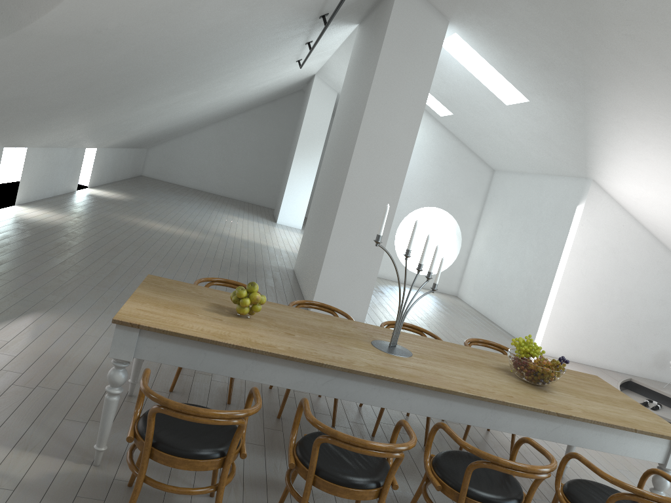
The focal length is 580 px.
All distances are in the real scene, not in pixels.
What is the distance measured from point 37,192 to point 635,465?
9.28 meters

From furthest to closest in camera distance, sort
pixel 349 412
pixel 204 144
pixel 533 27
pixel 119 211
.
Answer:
1. pixel 204 144
2. pixel 119 211
3. pixel 533 27
4. pixel 349 412

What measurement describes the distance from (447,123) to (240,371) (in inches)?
343

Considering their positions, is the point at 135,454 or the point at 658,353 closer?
the point at 135,454

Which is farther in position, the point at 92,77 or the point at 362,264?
the point at 362,264

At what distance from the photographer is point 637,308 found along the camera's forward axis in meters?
8.57

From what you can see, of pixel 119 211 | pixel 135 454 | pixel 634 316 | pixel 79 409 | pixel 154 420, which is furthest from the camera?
pixel 119 211

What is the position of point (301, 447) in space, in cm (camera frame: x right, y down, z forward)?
(-16, 100, 271)

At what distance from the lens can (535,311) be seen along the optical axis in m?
8.76

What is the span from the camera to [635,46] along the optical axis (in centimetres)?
484

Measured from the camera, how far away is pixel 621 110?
593 centimetres

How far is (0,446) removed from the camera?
2.91m

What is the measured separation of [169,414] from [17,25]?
9.25 ft

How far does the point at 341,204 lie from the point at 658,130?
11.3 feet

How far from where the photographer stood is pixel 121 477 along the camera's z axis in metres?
2.92

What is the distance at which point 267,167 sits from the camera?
1971 centimetres

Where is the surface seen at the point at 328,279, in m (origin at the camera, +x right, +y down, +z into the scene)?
(-0.08, 0.57, 7.15)

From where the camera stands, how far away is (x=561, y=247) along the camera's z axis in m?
8.50

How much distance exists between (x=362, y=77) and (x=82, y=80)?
3487 mm

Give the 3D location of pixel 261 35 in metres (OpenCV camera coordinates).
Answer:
(-0.91, -2.42, 7.07)

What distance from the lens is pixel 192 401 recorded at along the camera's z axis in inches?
156

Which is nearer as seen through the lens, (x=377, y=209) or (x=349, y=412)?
(x=349, y=412)

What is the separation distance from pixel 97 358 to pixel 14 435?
122 cm
